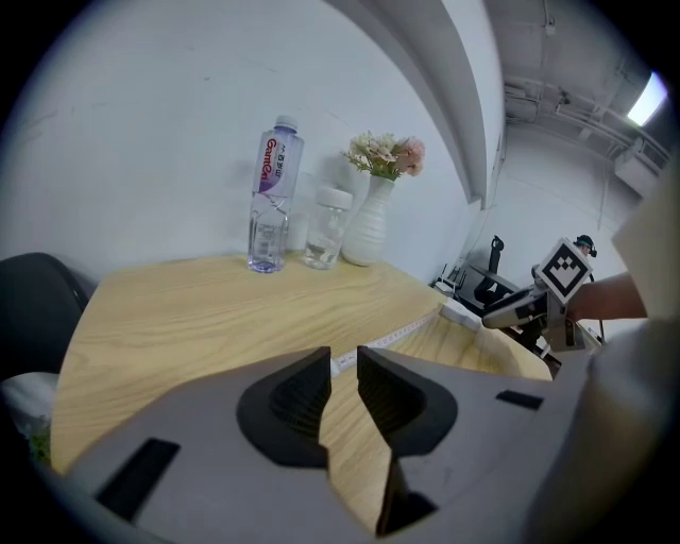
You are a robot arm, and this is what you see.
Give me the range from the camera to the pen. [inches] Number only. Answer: not in view
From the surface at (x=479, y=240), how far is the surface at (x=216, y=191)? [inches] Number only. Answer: 111
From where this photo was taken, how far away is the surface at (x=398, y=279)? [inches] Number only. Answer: 15
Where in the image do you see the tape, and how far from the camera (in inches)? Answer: (x=395, y=334), 8 inches
